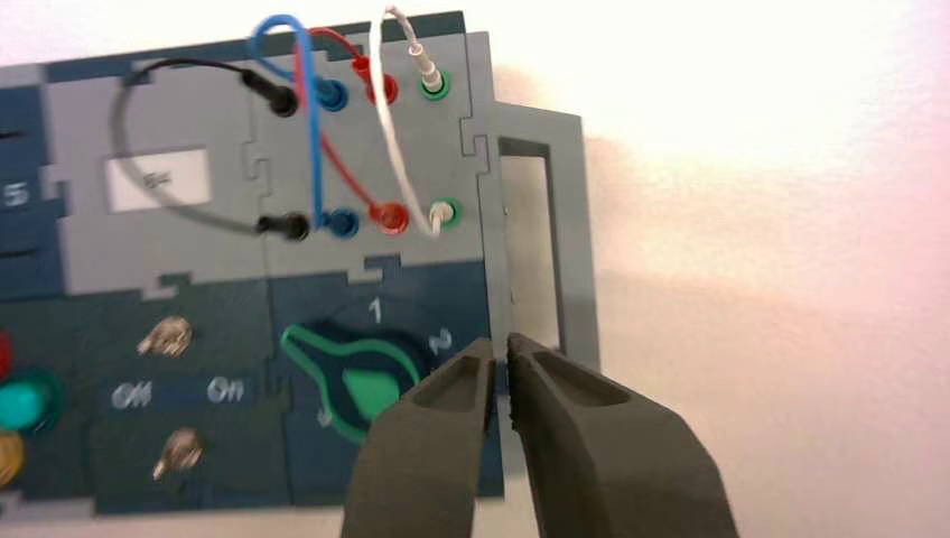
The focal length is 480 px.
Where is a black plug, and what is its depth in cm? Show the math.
Pixel: (278, 94)
Endpoints: (248, 69), (293, 111)
Span in the image = √((293 − 248)² + (111 − 69)²) = 62 px
True span ≈ 2.6 cm
Distance from the camera = focal length × true span / span in the image = 480 × 2.6 / 62 = 20.1 cm
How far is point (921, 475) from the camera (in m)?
0.287
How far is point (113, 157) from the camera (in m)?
0.224
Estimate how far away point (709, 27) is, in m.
0.287
